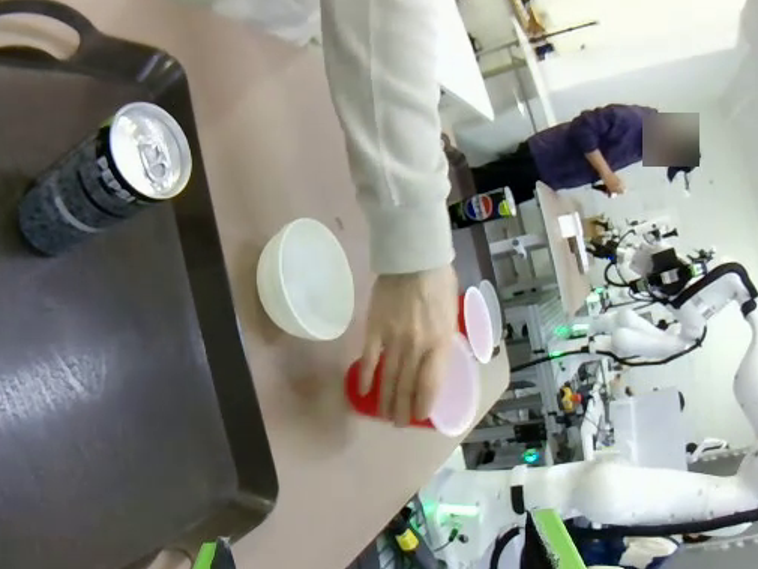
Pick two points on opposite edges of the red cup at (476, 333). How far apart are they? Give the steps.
Actual span ≈ 9.3 cm
Opposite edges: (470, 287), (480, 361)
Apparent span = √((480 − 470)² + (361 − 287)²) = 75 px
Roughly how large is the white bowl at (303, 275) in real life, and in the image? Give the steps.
Actual span ≈ 10.8 cm
Opposite edges: (305, 218), (305, 338)
Apparent span = 338 − 218 = 120 px
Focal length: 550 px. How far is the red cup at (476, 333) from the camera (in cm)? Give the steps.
Depth = focal length × actual span ÷ apparent span = 550 × 9.3 ÷ 75 = 68.2 cm
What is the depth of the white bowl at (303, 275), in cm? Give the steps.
Depth = focal length × actual span ÷ apparent span = 550 × 10.8 ÷ 120 = 49.5 cm
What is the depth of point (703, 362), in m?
3.565
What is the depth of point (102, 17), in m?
0.355
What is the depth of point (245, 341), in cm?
45.9
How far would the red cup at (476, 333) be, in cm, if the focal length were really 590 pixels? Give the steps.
Depth = focal length × actual span ÷ apparent span = 590 × 9.3 ÷ 75 = 73.2 cm
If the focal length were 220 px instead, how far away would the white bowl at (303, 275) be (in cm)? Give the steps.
Depth = focal length × actual span ÷ apparent span = 220 × 10.8 ÷ 120 = 19.8 cm
